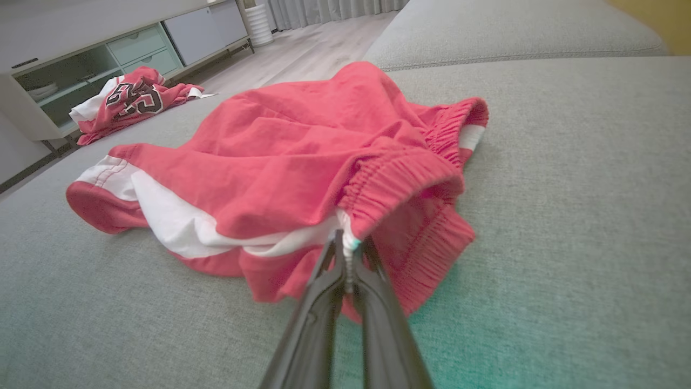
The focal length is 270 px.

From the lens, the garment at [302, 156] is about 11.9cm away.
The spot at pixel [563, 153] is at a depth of 16.5cm.
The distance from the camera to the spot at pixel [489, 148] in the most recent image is 18.1cm.
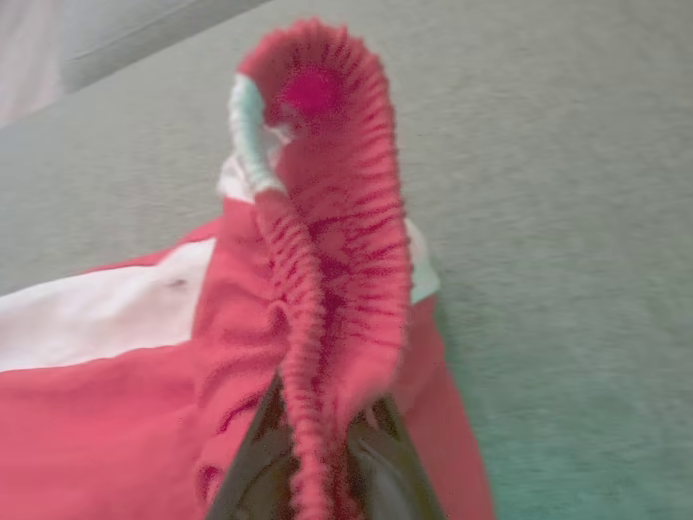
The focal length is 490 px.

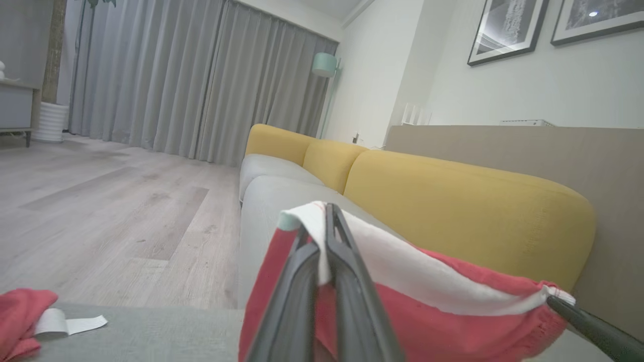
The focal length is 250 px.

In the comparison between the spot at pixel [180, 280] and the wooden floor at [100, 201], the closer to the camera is the spot at pixel [180, 280].
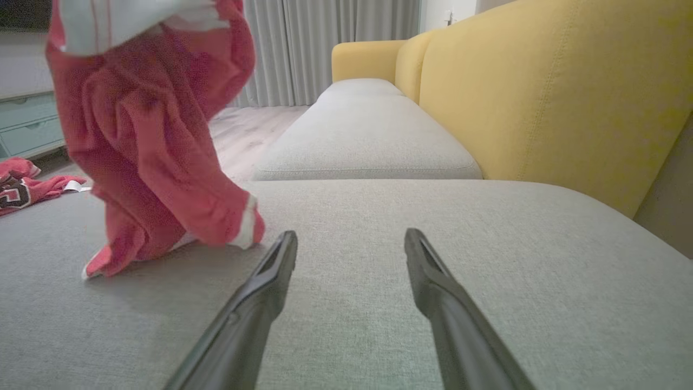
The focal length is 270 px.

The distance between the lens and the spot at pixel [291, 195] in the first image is 11.4cm.
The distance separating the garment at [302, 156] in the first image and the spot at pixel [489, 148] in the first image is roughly 13.5cm.
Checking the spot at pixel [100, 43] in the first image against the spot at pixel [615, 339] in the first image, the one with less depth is the spot at pixel [615, 339] in the first image.
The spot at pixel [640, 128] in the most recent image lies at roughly 45.2cm from the camera.
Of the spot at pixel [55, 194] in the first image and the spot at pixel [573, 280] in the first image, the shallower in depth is the spot at pixel [573, 280] in the first image.
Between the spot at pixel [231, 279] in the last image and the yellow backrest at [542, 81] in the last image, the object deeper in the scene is the yellow backrest at [542, 81] in the last image.
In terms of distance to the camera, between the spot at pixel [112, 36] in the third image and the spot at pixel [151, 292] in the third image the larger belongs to the spot at pixel [112, 36] in the third image.
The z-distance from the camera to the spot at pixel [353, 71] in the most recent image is 258.9cm.
